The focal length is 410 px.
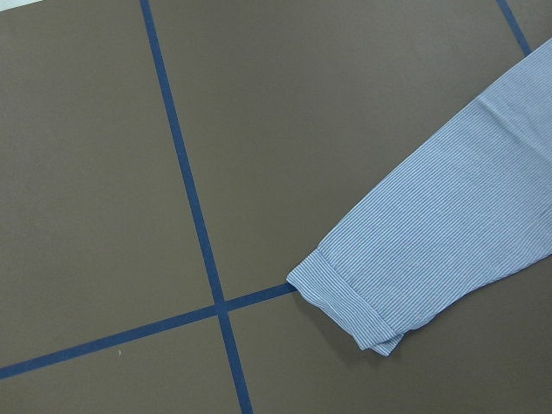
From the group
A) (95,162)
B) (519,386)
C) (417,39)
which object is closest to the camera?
(519,386)

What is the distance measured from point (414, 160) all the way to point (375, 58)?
12.6 centimetres

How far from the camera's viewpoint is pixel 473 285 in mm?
386

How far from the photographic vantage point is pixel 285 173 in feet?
1.37

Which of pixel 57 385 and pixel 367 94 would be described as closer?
pixel 57 385

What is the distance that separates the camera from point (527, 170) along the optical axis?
1.363ft

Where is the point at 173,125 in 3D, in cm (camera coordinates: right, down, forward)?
(-10.9, -8.6, 43.3)

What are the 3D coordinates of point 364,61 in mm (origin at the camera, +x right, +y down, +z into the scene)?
(99, -162, 450)

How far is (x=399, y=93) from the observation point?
440mm

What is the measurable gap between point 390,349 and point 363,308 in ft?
0.14

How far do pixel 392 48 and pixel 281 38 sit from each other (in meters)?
0.13

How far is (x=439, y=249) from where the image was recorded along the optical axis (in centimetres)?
39.4

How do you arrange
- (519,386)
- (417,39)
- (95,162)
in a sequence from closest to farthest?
1. (519,386)
2. (95,162)
3. (417,39)

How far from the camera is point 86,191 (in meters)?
0.41

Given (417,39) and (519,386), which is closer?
(519,386)

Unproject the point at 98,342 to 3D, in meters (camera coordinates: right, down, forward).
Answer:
(-0.165, 0.127, 0.378)

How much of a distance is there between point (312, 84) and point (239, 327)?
26.5 cm

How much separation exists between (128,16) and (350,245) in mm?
361

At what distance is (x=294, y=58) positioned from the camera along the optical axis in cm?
45.2

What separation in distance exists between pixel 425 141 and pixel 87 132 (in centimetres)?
35.7

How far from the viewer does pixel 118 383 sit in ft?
1.21

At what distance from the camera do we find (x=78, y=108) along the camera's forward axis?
43.9cm

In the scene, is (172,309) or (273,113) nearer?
(172,309)
